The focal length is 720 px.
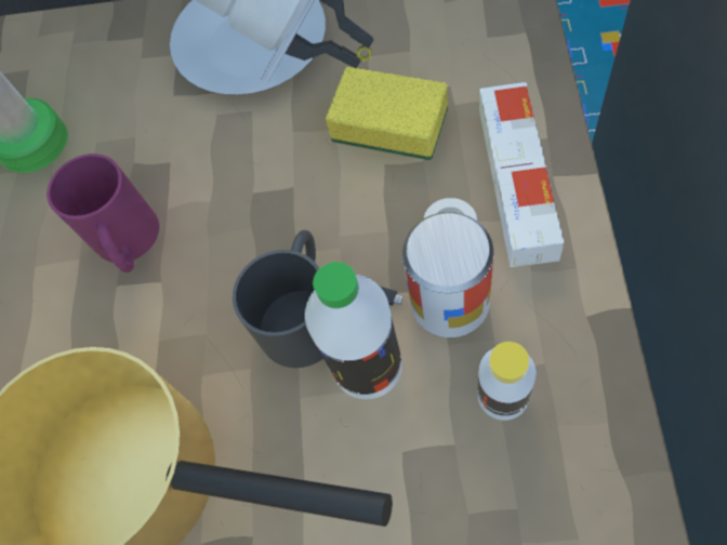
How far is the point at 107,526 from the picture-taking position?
24.50 inches

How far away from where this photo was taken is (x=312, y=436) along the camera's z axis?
25.06 inches

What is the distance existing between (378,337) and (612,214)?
761 millimetres

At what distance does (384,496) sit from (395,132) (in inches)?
14.74

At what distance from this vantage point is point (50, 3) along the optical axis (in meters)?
1.013

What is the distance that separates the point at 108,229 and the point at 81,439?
0.193 meters

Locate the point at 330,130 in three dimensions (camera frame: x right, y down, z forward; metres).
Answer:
(-0.034, -0.148, 0.751)

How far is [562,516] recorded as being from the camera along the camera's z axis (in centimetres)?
58.0

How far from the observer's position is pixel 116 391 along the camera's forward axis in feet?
2.213

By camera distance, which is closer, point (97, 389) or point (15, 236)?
point (97, 389)

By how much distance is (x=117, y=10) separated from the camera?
89.8cm

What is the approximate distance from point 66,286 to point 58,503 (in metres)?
0.214

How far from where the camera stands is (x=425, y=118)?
721 millimetres

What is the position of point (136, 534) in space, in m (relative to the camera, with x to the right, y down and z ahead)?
(-0.164, 0.191, 0.530)

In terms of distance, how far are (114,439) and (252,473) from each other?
0.627 feet

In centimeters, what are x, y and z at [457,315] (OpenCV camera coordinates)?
(8.0, 3.6, 60.6)

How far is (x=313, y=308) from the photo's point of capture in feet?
1.733

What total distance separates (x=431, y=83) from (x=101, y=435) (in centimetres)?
46.6

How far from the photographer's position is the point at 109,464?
646 mm
